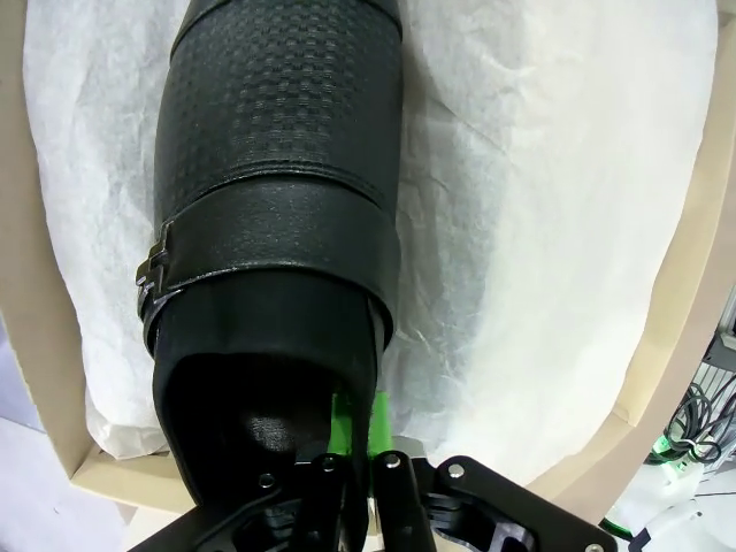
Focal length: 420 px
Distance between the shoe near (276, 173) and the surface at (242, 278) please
26mm
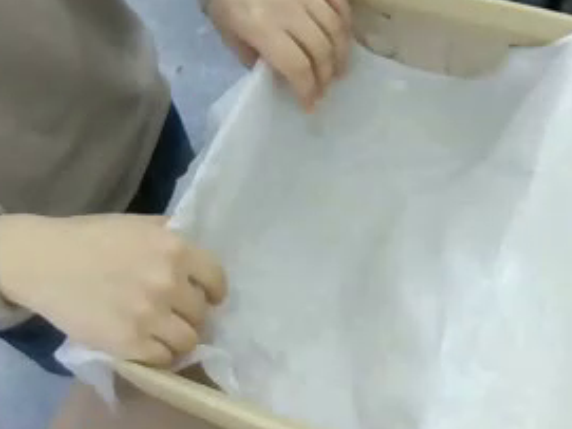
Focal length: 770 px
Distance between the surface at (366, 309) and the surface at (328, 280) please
38mm
